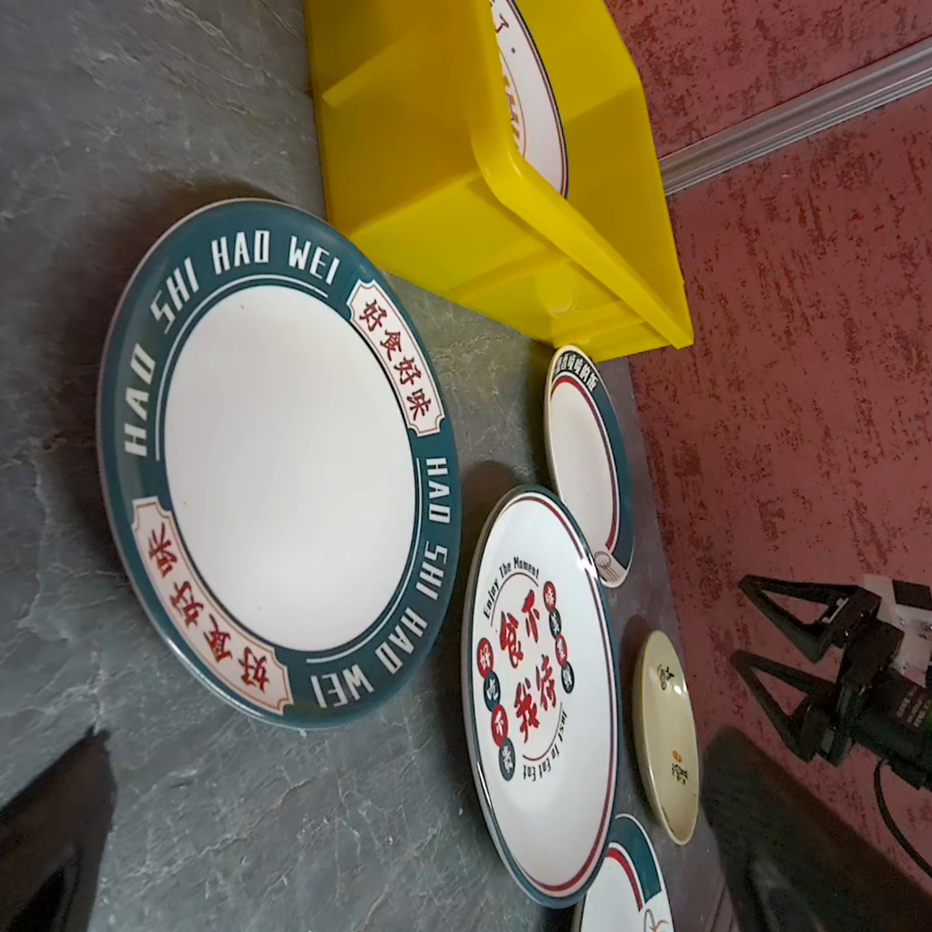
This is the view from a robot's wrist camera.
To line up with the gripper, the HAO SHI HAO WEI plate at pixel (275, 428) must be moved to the right in this image.
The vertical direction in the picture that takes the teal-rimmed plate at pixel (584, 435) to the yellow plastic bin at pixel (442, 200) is up.
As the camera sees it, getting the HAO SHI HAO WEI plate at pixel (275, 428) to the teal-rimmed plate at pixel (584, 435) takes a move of 7.9in to the right, 0.3in down and 11.3in forward.
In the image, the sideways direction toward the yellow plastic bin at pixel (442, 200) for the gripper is right.
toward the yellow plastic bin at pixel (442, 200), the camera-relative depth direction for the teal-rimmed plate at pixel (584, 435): closer
